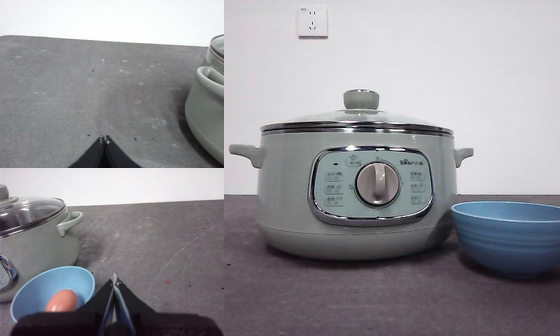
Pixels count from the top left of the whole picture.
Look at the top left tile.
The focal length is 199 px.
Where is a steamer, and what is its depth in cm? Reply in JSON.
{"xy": [214, 115], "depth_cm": 24.6}
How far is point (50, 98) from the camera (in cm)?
38.5
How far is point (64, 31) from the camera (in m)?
0.72
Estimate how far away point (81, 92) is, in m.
0.42
